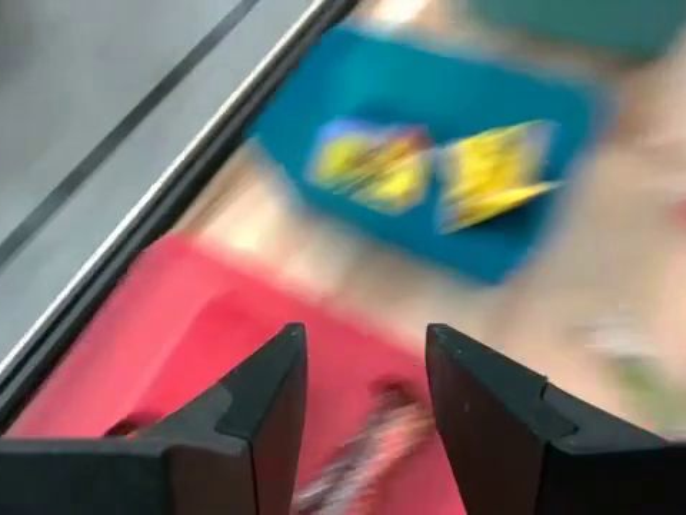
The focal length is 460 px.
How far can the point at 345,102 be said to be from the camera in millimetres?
361

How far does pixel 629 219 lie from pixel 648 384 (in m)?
0.106

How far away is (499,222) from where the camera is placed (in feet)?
1.006

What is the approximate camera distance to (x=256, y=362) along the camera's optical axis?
0.270ft

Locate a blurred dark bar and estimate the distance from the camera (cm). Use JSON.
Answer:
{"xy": [363, 444], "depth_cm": 23.4}

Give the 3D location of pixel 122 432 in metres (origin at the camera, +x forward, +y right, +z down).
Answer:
(0.274, -0.135, 0.107)

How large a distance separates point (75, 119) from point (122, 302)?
167.8 centimetres

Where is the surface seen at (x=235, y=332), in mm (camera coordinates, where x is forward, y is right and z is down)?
(300, -71, 49)

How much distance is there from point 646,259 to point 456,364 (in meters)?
0.264

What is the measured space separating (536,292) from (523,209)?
0.055 meters

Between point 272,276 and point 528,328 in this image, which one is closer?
point 528,328

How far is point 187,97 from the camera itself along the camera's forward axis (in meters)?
1.647

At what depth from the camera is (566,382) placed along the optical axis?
0.265 meters

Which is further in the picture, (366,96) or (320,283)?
(366,96)

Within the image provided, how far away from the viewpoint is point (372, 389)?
0.902ft

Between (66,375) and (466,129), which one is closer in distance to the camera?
(66,375)

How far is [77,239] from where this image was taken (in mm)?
1424

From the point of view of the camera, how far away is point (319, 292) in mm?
307
